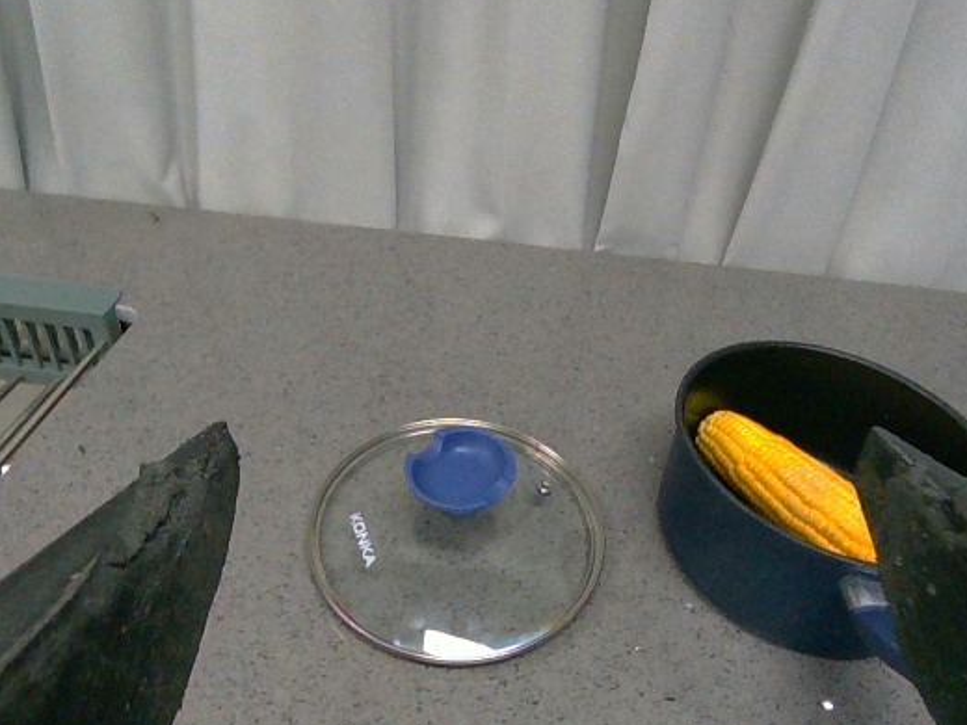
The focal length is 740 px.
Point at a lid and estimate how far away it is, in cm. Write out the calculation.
Location: (456, 536)
Endpoints: (312, 518), (600, 566)
Apparent size = sqrt((600 - 312)^2 + (566 - 518)^2) = 292 px
Physical size ≈ 16.6 cm
Depth = focal length * physical size / apparent size = 740 * 16.6 / 292 = 42.1 cm
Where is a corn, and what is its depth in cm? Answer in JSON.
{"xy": [778, 478], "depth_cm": 39.5}
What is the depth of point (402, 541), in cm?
42.2
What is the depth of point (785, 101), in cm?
61.3
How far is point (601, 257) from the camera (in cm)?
72.0
